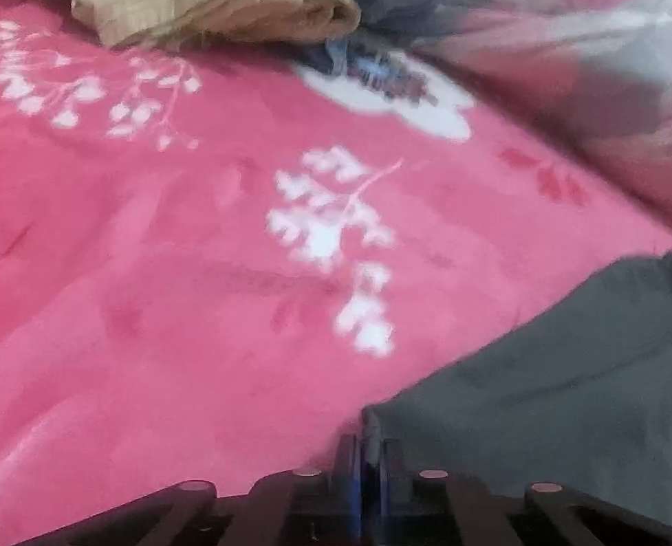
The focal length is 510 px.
<question>Depth to the surface at column 158, row 516, please. Round it.</question>
<answer>around 8 cm</answer>
<question>How far from the camera would you say the pink flowered blanket at column 128, row 262 is? Round it.</question>
<answer>around 19 cm</answer>
<question>does the camera sit more than 100 cm from the rolled pink quilt at column 644, row 104</question>
<answer>no</answer>
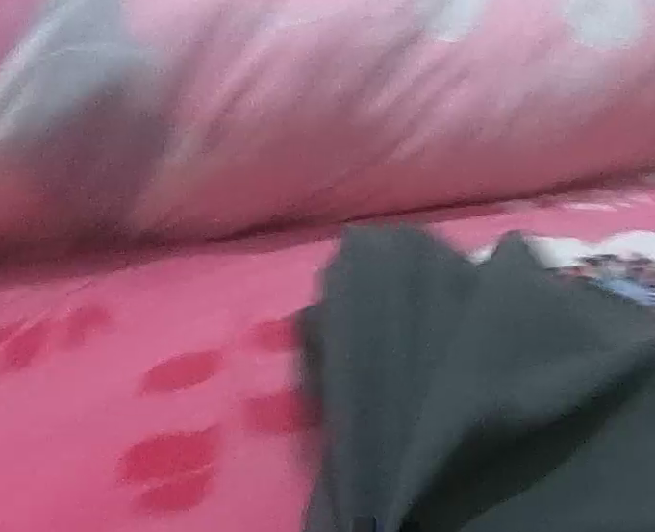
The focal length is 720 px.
<question>Depth to the rolled pink quilt at column 289, row 74, please. Round it.</question>
<answer>around 54 cm</answer>
<question>How far from the camera would you say the surface at column 477, row 61 is? Round it.</question>
<answer>around 59 cm</answer>
<question>does the camera sit more than 19 cm from the surface at column 266, row 381</question>
<answer>yes</answer>
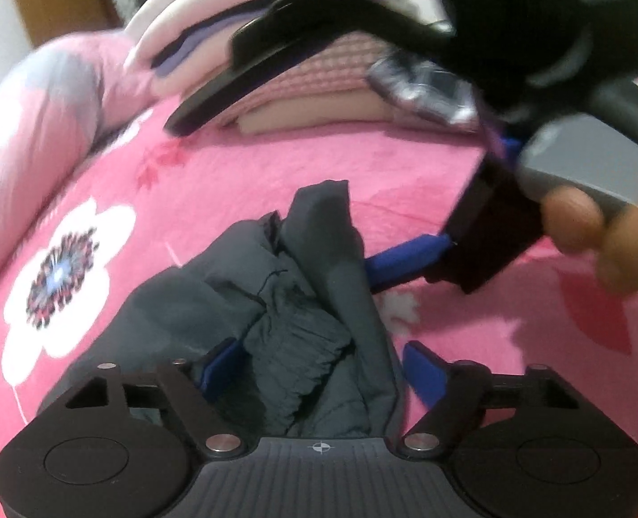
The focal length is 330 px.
<question>Depth to the bunched dark grey garment at column 304, row 331, please. Round it.</question>
<answer>around 15 cm</answer>
<question>How far from the camera would you say the surface at column 323, row 401 is? Round it.</question>
<answer>around 13 cm</answer>
<question>does the camera sit more than 14 cm from the pink floral blanket at column 411, row 174</question>
<answer>yes</answer>
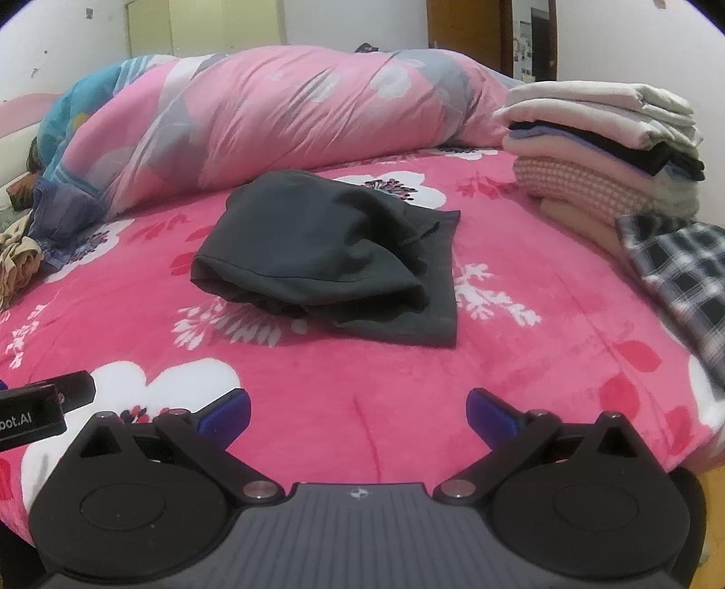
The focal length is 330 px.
<question>Depth to the dark grey garment at column 330, row 258, please. Round it.</question>
<answer>around 27 cm</answer>
<question>How far from the camera would you say the plush pink blanket at column 520, row 362 is? Round it.</question>
<answer>around 24 cm</answer>
<question>does the camera sit more than 54 cm from the surface at column 498, row 101</question>
<answer>yes</answer>
